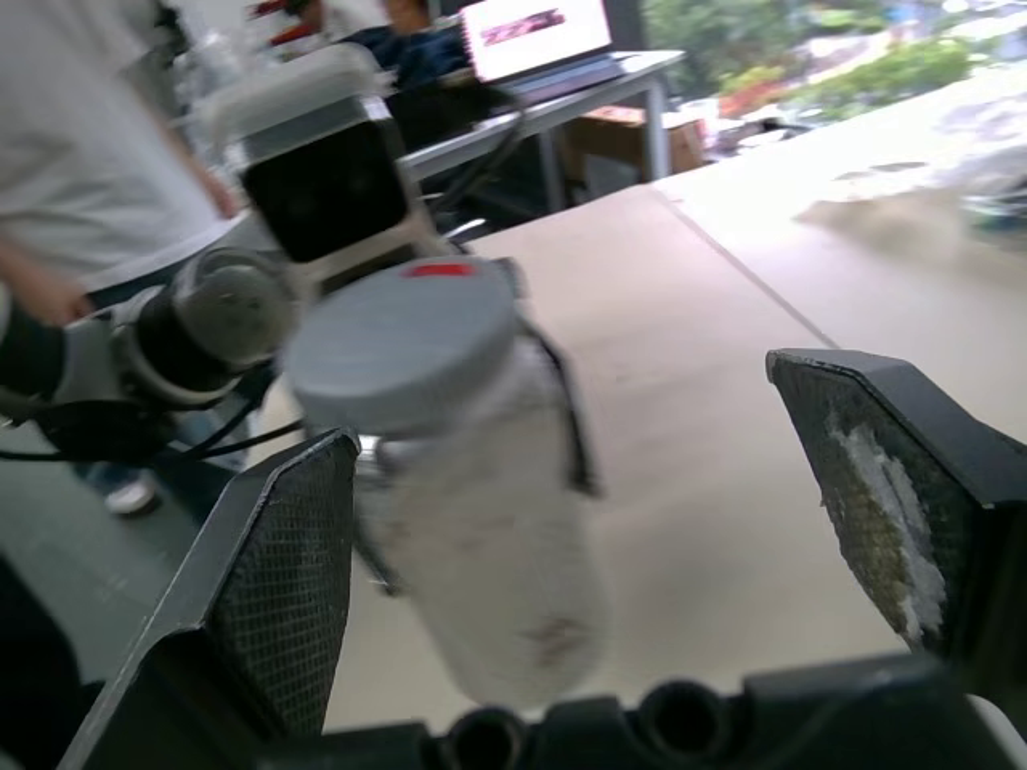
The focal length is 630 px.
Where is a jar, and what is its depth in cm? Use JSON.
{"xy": [474, 528], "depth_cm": 12.9}
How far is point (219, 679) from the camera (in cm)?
6.1
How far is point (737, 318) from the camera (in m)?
0.441
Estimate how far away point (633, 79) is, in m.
1.193
